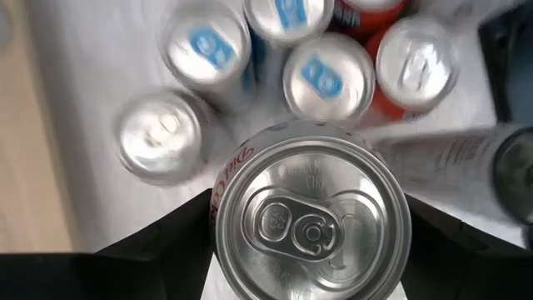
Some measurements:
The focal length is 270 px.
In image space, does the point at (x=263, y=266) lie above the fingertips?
no
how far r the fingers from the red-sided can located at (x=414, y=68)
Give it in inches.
4.8 inches
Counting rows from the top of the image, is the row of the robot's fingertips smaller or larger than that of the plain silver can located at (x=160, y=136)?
larger
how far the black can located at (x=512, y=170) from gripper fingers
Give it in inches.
4.7 inches
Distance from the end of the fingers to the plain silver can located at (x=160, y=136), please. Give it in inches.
3.9 inches
